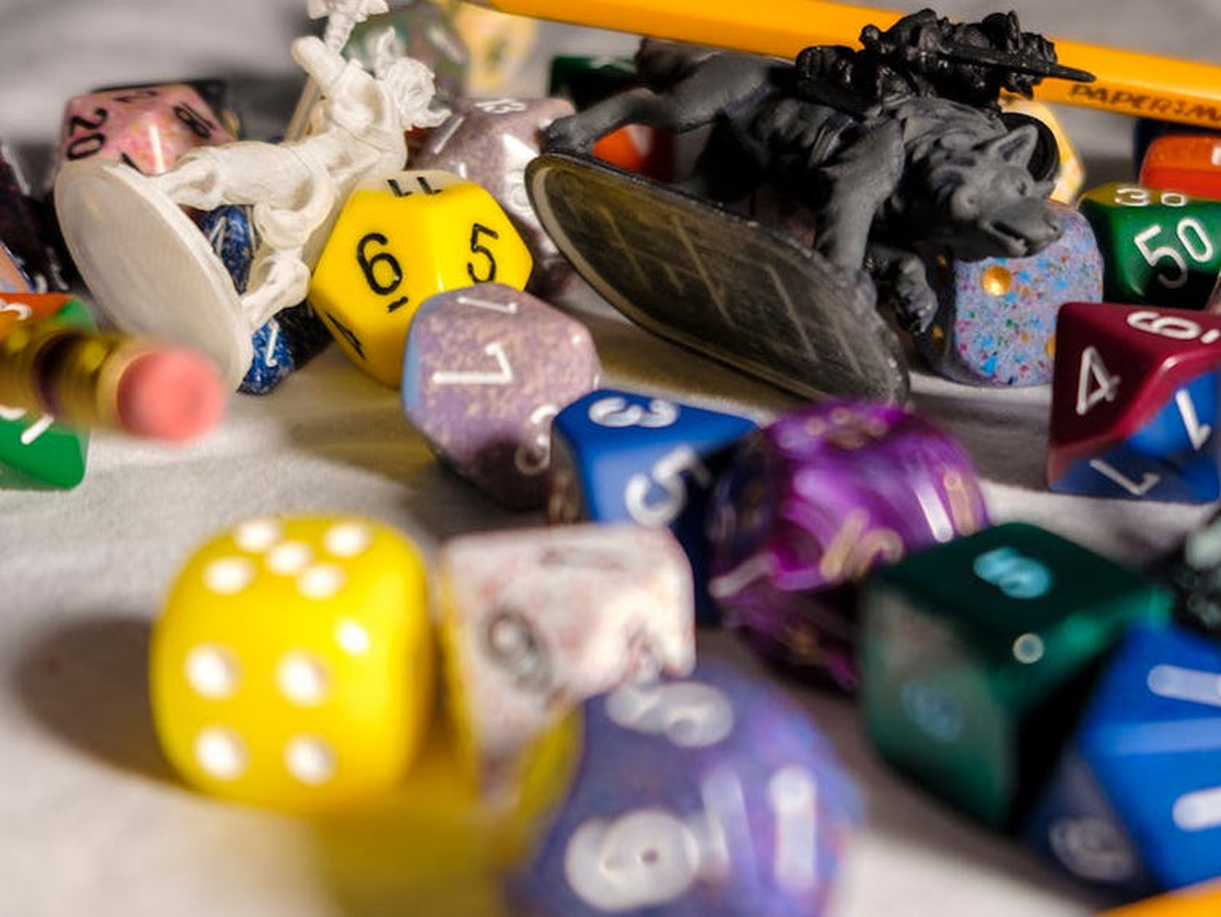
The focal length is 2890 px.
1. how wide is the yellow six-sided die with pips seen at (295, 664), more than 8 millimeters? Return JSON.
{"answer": true}
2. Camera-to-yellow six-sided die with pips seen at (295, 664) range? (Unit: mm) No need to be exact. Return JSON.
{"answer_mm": 183}
